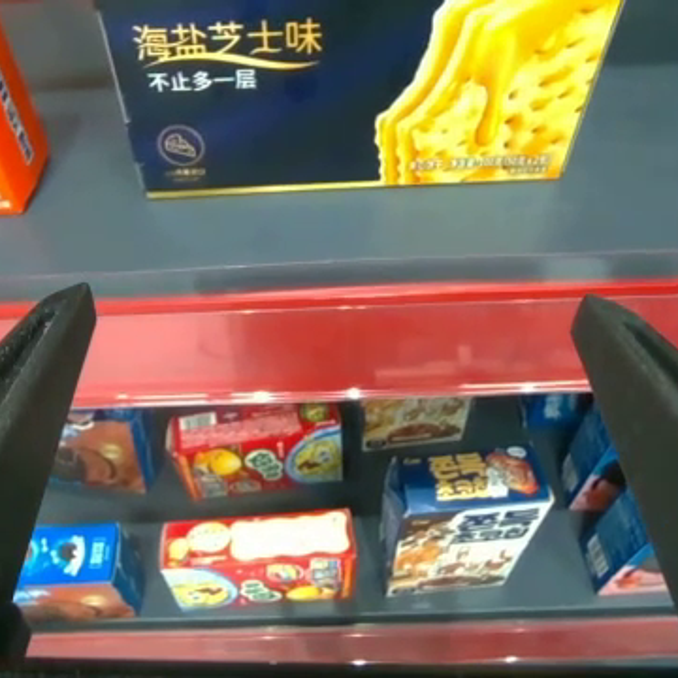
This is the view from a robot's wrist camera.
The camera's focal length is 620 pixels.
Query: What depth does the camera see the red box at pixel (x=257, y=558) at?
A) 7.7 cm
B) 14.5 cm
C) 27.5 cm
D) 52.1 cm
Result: D
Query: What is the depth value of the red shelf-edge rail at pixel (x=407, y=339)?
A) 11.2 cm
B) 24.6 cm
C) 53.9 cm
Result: B
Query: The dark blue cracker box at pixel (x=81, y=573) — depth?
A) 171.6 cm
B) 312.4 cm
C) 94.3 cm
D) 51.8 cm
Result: D
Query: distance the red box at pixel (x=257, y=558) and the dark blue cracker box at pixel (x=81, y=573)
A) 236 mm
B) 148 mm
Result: B
